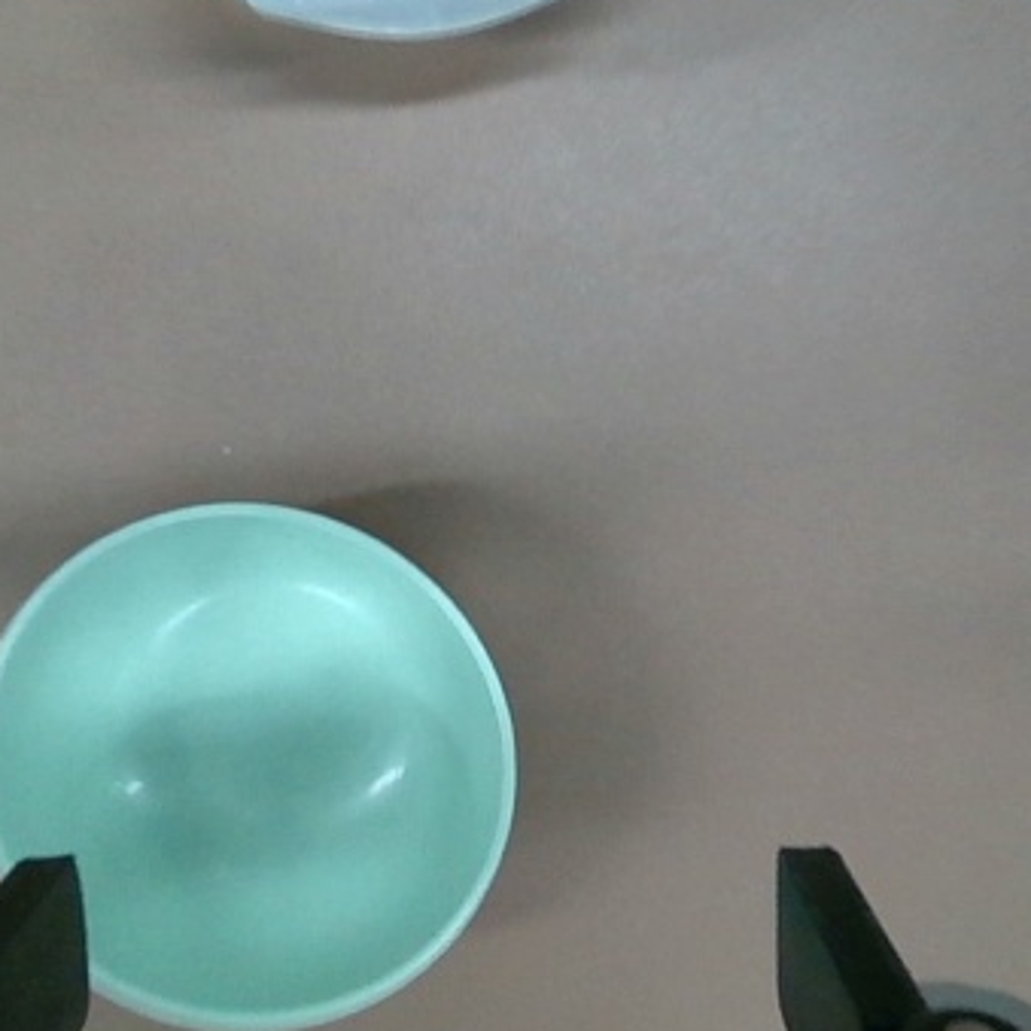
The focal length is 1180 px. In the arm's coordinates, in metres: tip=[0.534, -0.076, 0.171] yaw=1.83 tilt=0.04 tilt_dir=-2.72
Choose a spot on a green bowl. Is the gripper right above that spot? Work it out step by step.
Green bowl: pixel (241, 713)
Where the gripper would land: (464, 646)
Gap right in the image ≈ -0.063 m
Gap up in the image ≈ -0.026 m
Image right, in the arm's axes = (cos(yaw), sin(yaw)) = (cos(1.83), sin(1.83)) = (-0.256, 0.967)
Image up, in the arm's axes = (-sin(yaw), cos(yaw)) = (-0.967, -0.256)
Move = gap right · image right + gap up · image up = -0.063 · (-0.256, 0.967) + (-0.026) · (-0.967, -0.256) = (0.041, -0.054) m
Goal = tip + move = (0.534, -0.076) + (0.041, -0.054) = (0.575, -0.130) m
Length of the move = √(0.041² + (-0.054)²) = 0.068 m
Lined up (within 0.02 m)? 0.068 ≥ 0.02, so no
